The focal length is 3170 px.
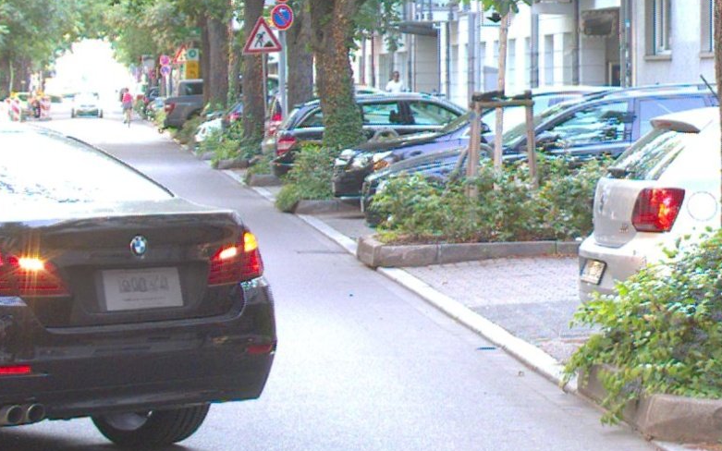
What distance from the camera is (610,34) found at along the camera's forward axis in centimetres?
5952

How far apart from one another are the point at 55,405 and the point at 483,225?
1826 centimetres

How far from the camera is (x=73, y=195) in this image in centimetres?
1330

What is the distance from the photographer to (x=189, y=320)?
12.5 meters

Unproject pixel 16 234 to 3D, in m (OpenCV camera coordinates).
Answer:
(-1.31, 0.03, 12.08)

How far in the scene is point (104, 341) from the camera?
1222 centimetres

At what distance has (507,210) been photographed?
1114 inches

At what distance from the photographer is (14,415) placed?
39.4 ft

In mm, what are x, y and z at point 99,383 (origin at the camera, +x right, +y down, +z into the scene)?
(-997, 599, 12171)

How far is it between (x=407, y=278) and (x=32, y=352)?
1465 cm

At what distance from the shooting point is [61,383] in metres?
12.1

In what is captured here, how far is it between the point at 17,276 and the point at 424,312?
10.7 metres

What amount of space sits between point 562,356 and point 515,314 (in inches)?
122

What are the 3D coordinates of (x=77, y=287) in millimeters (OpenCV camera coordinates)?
(-1085, 235, 12185)

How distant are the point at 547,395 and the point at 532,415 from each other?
1.14 m

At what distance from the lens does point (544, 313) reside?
862 inches

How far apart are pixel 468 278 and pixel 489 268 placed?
1139 millimetres

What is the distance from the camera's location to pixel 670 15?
176 ft
